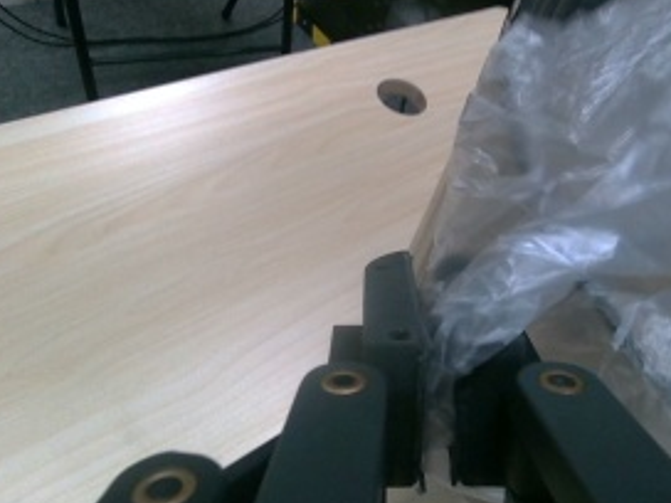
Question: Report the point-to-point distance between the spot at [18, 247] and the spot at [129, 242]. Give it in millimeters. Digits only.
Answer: 63

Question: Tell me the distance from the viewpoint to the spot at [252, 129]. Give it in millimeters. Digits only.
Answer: 442

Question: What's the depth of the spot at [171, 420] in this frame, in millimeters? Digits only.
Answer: 304

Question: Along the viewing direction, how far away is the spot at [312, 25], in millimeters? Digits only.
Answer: 1622

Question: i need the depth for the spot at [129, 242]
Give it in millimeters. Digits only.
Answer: 361

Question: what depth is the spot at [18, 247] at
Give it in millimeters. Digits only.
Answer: 342

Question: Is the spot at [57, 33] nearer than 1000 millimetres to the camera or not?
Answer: no

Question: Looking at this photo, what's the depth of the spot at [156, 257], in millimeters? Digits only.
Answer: 359

